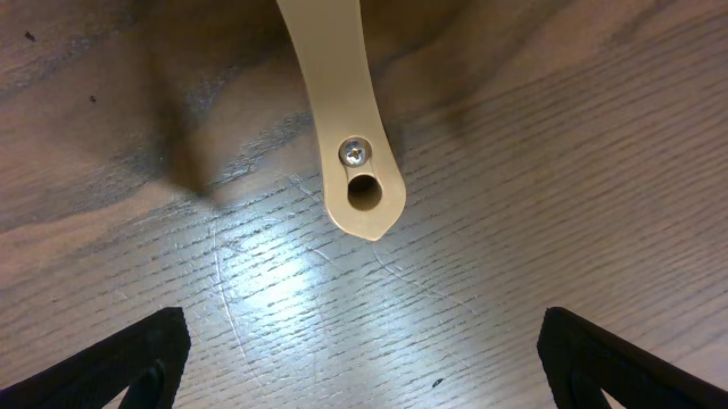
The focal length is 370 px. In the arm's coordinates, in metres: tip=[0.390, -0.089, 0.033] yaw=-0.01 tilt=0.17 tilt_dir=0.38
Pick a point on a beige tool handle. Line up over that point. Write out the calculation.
Beige tool handle: at (365, 194)
Going straight down, the gripper lands at: (341, 255)
Gap right in the picture: about 0.007 m
Gap up in the picture: about 0.028 m
Picture right, in the arm's axes = (cos(yaw), sin(yaw)) = (cos(-0.01), sin(-0.01)) = (1.000, -0.010)
Picture up, in the arm's axes = (-sin(yaw), cos(yaw)) = (0.010, 1.000)
Move = gap right * picture right + gap up * picture up = 0.007 * (1.000, -0.010) + 0.028 * (0.010, 1.000) = (0.007, 0.028) m
New position = tip + move = (0.390, -0.089) + (0.007, 0.028) = (0.397, -0.061) m
Length of the move = sqrt(0.007^2 + 0.028^2) = 0.029 m
Lined up before moving (within 0.02 m)? 0.029 >= 0.02, so no
